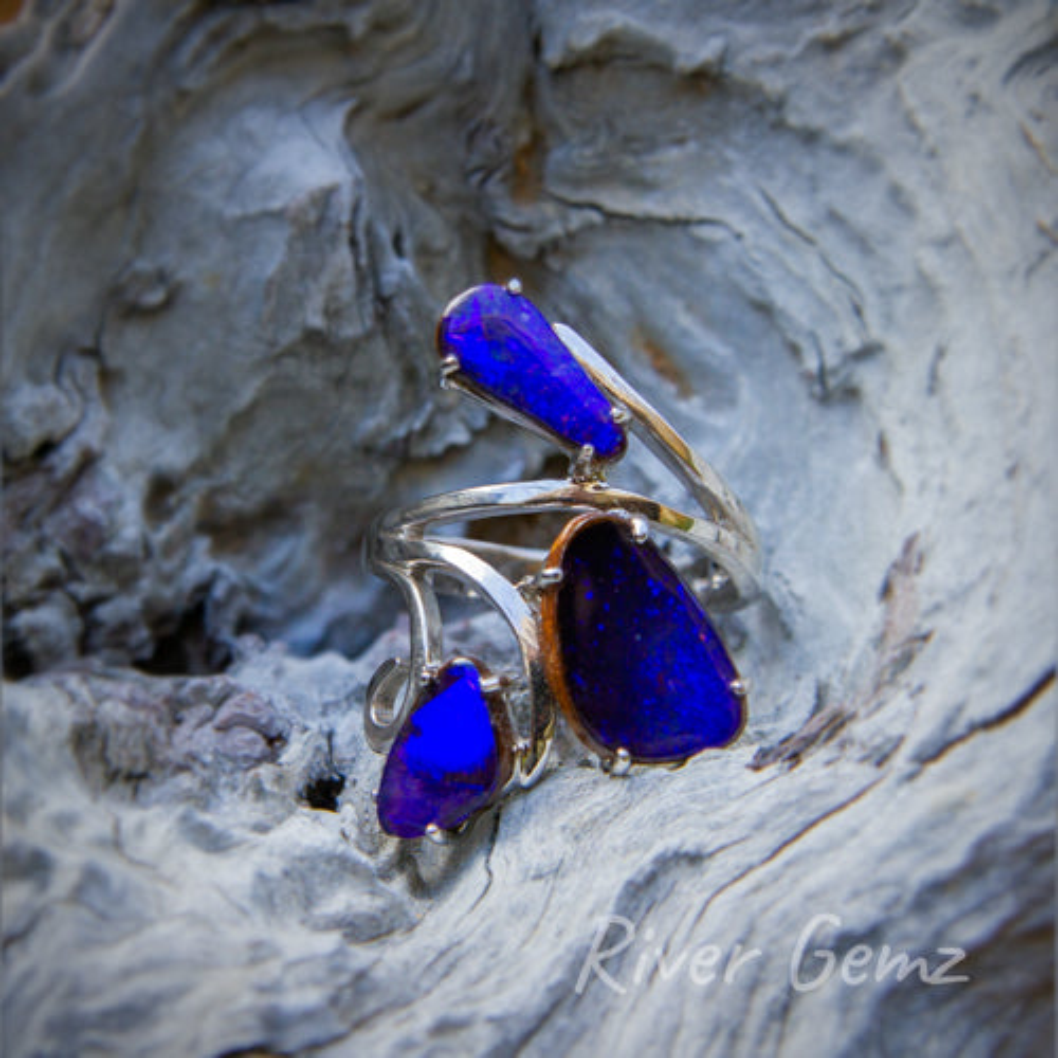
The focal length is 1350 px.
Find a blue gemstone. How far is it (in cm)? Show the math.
Location: (635, 650)
Edge pixels: (572, 523), (690, 756)
Size in pixels = √((690 − 572)² + (756 − 523)²) = 261 px
Real size ≈ 1.4 cm
Depth = focal length × real size ÷ size in pixels = 1350 × 1.4 ÷ 261 = 7.2 cm
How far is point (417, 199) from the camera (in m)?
0.086
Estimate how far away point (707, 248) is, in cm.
8.3
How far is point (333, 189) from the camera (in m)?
0.080
